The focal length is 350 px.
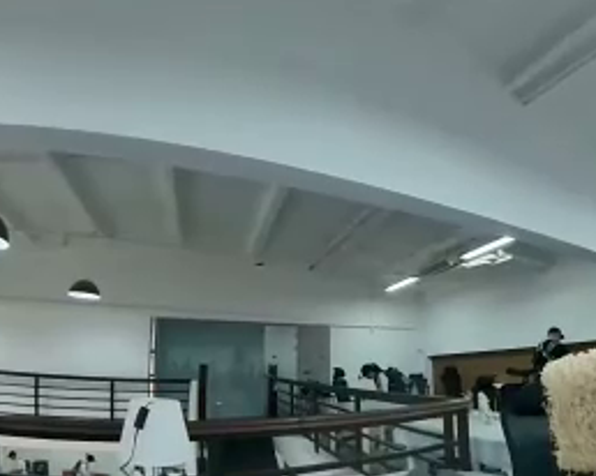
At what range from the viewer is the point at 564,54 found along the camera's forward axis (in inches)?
82.68

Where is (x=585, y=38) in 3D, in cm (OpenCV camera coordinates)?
(195.2, -164.3, 189.1)

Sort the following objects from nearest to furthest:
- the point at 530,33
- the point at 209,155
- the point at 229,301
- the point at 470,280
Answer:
the point at 209,155 → the point at 530,33 → the point at 470,280 → the point at 229,301

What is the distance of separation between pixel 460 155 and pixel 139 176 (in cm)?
432.8

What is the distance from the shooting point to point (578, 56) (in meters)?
2.007

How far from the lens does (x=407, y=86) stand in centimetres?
221.1

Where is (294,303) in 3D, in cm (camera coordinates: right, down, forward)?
(-9.9, 129.0, 701.5)

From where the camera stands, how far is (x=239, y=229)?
6450 millimetres

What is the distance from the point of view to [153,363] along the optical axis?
6549mm

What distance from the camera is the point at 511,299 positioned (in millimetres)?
4894

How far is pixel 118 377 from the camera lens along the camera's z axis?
6270mm

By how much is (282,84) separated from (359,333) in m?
5.166

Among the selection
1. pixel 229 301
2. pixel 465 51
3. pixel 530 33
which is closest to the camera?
pixel 530 33

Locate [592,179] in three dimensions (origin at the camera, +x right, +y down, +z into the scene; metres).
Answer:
(2.786, -0.721, 2.620)

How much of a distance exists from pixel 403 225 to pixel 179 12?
4175 millimetres

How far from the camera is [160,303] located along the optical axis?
21.969 ft

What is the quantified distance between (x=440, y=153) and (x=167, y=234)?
564.1cm

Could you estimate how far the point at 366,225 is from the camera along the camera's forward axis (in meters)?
5.363

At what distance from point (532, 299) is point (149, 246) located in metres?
6.959

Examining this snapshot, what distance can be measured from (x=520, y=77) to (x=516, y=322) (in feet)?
13.062

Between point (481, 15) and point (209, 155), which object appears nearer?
point (209, 155)

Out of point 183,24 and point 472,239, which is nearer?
point 183,24

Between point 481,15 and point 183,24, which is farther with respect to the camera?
point 481,15
